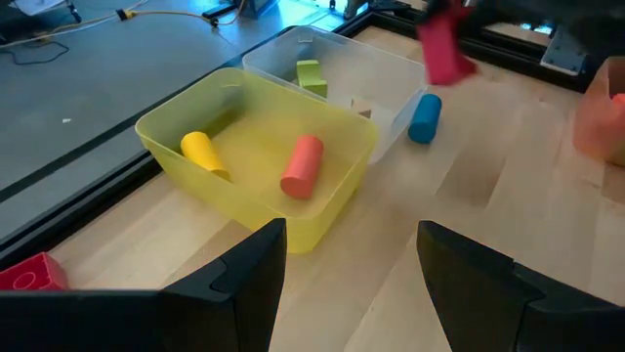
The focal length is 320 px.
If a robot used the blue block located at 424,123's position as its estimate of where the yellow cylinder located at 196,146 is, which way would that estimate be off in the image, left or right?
right
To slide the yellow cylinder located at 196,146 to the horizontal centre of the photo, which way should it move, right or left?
right
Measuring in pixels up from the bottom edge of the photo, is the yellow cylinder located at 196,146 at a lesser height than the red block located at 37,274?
no
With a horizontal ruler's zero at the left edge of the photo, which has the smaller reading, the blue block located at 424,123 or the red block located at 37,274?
the red block
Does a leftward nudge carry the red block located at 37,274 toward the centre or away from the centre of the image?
away from the centre
